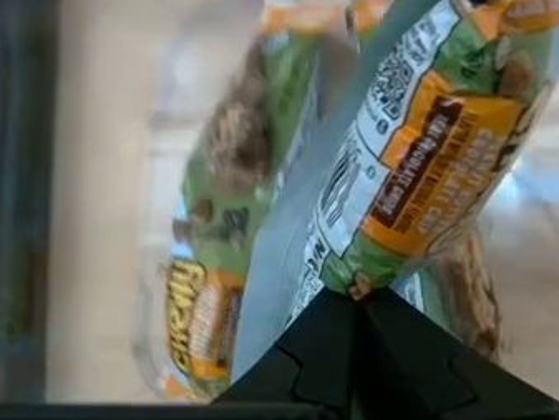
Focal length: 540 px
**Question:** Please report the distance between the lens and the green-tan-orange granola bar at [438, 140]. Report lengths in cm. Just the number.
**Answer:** 8

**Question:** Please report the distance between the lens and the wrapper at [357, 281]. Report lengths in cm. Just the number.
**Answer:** 9

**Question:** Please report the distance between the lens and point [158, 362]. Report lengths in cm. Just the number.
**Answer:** 19

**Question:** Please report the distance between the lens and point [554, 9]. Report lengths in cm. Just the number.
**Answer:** 7

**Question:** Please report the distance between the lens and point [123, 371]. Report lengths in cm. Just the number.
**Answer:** 19

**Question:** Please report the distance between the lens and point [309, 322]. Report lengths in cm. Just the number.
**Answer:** 8

